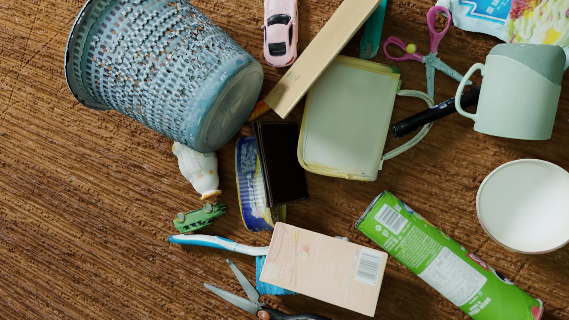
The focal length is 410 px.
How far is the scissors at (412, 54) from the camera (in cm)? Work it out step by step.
Edges: (387, 58), (450, 13)
Physical span parallel to the image plane: about 10.6 cm
Span in pixels = sqrt((450 - 387)^2 + (58 - 13)^2) = 77 px
Depth = focal length * physical span / span in pixels = 410 * 10.6 / 77 = 56.4 cm
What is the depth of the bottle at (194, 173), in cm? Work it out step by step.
Edges: (178, 142), (201, 200)
Physical span parallel to the image plane: about 9.9 cm
Span in pixels = sqrt((201 - 178)^2 + (200 - 142)^2) = 62 px
Depth = focal length * physical span / span in pixels = 410 * 9.9 / 62 = 65.5 cm
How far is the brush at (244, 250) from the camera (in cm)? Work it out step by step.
Edges: (189, 234), (295, 293)
Physical span parallel to the image plane: about 18.6 cm
Span in pixels = sqrt((295 - 189)^2 + (293 - 234)^2) = 121 px
Depth = focal length * physical span / span in pixels = 410 * 18.6 / 121 = 63.0 cm
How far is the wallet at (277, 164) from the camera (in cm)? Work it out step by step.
Edges: (272, 121), (287, 204)
Physical span parallel to the image plane: about 12.2 cm
Span in pixels = sqrt((287 - 272)^2 + (204 - 121)^2) = 84 px
Depth = focal length * physical span / span in pixels = 410 * 12.2 / 84 = 59.5 cm
